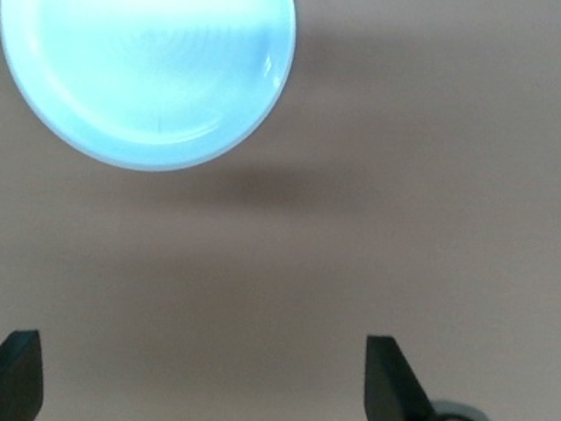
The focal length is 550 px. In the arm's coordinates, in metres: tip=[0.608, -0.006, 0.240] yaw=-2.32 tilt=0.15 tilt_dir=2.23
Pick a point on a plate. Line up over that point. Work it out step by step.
Plate: pixel (147, 20)
Spot straight below the gripper: (233, 148)
Error right in the image ≈ -0.056 m
Error up in the image ≈ 0.087 m
Image right, in the arm's axes = (cos(yaw), sin(yaw)) = (cos(-2.32), sin(-2.32)) = (-0.681, -0.732)
Image up, in the arm's axes = (-sin(yaw), cos(yaw)) = (0.732, -0.681)
Move = error right × image right + error up × image up = -0.056 × (-0.681, -0.732) + 0.087 × (0.732, -0.681) = (0.102, -0.018) m
Goal = tip + move = (0.608, -0.006) + (0.102, -0.018) = (0.710, -0.024) m
Length of the move = √(0.102² + (-0.018)²) = 0.104 m
Lined up to begin with (within 0.02 m)? 0.104 ≥ 0.02, so no
